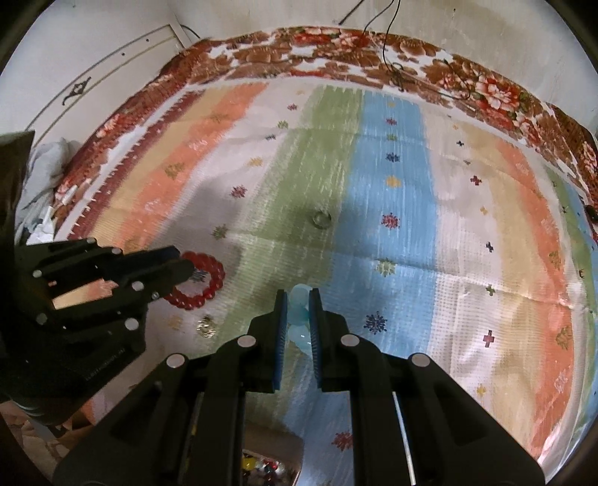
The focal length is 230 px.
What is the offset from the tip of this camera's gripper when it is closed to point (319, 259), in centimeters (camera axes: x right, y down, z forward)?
(1.9, -1.8, 10.5)

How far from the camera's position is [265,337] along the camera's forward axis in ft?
0.277

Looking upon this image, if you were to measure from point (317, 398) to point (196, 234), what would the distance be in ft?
0.732

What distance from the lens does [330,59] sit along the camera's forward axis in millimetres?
516

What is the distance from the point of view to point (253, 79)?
0.476 m

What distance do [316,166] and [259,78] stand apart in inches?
15.29

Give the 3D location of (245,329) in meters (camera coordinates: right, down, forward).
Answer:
(-0.051, 0.084, 0.204)

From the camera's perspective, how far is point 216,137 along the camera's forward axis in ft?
1.161

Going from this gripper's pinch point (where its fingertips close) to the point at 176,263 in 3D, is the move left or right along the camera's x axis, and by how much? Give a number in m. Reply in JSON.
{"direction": "left", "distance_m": 0.080}

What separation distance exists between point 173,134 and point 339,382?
0.493 metres

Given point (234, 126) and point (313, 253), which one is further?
point (234, 126)

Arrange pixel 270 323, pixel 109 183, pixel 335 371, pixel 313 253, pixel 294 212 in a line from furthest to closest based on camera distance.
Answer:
pixel 109 183, pixel 294 212, pixel 313 253, pixel 270 323, pixel 335 371

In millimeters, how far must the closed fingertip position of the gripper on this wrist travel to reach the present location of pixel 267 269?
110

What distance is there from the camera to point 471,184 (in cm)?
26.9

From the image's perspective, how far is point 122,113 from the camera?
0.495m

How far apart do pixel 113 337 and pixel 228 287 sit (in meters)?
0.159

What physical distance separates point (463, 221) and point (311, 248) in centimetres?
20.0

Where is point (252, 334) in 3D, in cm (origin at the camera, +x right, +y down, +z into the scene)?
(-1.9, 3.8, 8.8)

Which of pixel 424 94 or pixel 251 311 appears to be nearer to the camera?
pixel 251 311

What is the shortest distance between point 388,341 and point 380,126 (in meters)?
0.336

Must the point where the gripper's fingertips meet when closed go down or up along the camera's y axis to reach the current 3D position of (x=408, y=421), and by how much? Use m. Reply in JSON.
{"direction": "down", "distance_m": 0.019}

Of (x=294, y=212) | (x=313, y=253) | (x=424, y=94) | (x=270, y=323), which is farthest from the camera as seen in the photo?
(x=424, y=94)

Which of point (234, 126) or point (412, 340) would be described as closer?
point (412, 340)

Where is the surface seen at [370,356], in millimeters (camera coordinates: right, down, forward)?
(24, 39, 68)

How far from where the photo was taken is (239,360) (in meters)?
0.068

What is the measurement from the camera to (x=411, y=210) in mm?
253

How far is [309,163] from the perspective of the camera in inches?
11.95
